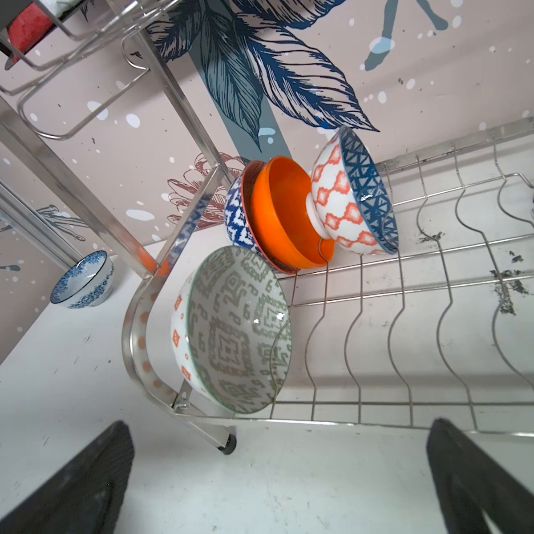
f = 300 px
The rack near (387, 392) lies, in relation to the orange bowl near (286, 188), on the right side of it in the image.
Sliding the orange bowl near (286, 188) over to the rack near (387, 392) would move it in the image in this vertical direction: down.
